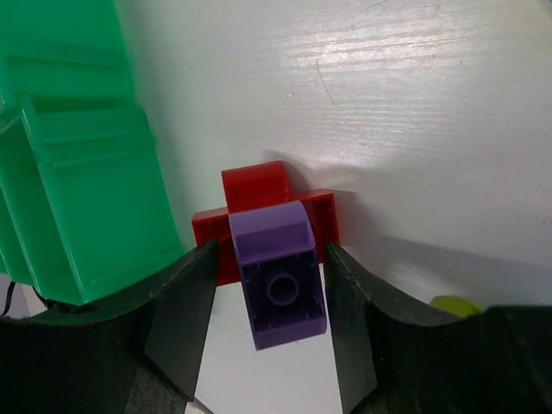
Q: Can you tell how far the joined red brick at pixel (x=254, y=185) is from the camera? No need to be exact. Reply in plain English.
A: 161 mm from the camera.
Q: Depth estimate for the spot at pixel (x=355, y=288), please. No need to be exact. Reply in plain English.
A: It's roughly 90 mm from the lens.
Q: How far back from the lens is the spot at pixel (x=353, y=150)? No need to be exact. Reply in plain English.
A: Approximately 154 mm.
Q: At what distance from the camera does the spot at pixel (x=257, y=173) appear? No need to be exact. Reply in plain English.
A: Looks like 163 mm.
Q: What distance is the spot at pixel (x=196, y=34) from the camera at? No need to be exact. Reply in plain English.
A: Around 198 mm.
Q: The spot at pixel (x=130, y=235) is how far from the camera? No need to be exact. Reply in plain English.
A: 237 mm, roughly.
